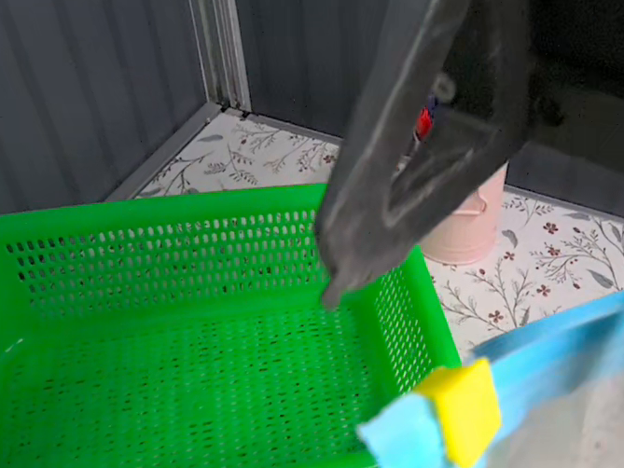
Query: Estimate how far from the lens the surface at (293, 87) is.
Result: ~84.8 centimetres.
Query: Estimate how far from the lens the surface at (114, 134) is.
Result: ~73.6 centimetres.
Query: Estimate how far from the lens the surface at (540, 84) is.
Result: ~14.0 centimetres.
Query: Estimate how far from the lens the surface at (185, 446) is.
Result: ~49.3 centimetres.
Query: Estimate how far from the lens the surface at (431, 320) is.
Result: ~44.8 centimetres.
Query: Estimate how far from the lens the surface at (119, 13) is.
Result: ~71.4 centimetres.
